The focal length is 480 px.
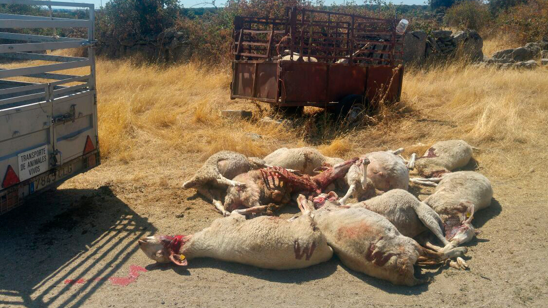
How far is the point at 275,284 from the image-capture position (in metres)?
4.33

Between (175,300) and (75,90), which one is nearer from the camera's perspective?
(175,300)

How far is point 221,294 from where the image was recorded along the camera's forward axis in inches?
164

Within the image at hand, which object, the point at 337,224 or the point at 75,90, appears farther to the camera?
the point at 75,90

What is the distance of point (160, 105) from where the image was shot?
38.2 ft

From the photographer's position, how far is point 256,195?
231 inches

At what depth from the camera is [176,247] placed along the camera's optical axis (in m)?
4.71

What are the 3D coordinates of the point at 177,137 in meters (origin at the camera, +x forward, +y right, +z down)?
(8.95, -1.79, -0.31)

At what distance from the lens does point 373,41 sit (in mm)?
10757

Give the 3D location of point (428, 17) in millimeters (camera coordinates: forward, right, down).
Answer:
(26814, 8684, -7655)

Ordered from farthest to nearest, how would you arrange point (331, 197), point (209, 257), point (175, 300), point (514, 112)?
1. point (514, 112)
2. point (331, 197)
3. point (209, 257)
4. point (175, 300)

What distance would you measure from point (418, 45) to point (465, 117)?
7116 millimetres

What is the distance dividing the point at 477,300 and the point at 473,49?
575 inches

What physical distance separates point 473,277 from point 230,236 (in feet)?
7.66

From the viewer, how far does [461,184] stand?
5900 mm

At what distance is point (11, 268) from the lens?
4.55 meters

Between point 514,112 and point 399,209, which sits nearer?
point 399,209

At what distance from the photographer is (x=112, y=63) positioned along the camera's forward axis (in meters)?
19.5

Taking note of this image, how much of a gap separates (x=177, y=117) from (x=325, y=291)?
7.06m

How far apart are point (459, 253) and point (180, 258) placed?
276 cm

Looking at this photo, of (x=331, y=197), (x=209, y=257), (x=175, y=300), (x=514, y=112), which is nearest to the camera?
(x=175, y=300)

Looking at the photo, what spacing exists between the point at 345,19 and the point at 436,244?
1528 cm

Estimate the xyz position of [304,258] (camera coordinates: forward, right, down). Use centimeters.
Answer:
(448, 29, 98)
